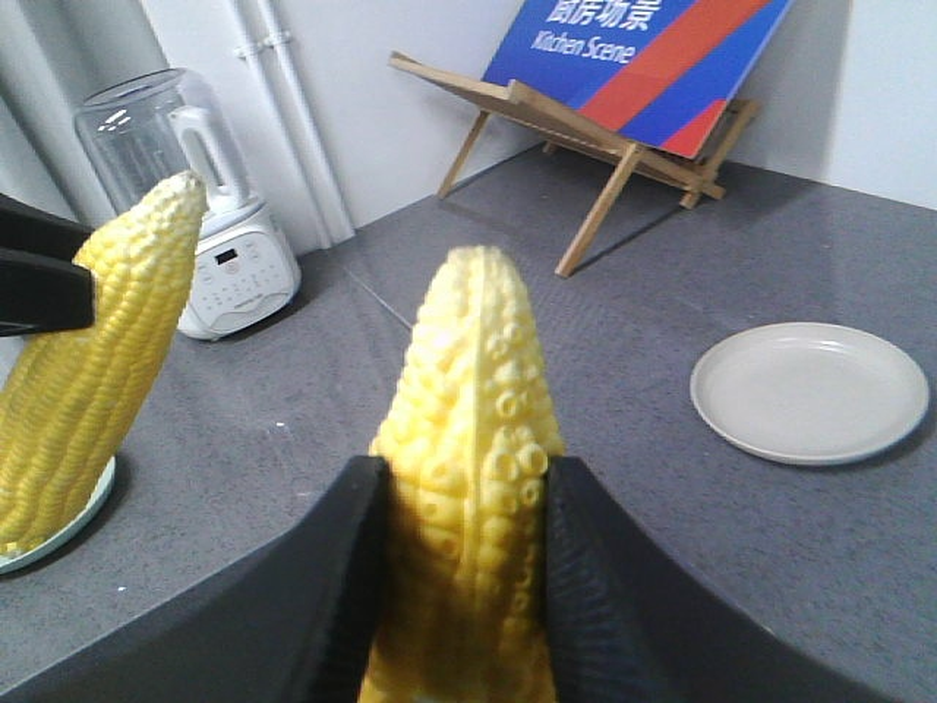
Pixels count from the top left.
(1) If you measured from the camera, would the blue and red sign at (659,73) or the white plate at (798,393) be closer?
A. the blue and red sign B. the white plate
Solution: B
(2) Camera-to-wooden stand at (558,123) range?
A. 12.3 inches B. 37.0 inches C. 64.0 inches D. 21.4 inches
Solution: B
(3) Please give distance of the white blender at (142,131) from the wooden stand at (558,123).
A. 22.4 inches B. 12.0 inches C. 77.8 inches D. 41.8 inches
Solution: A
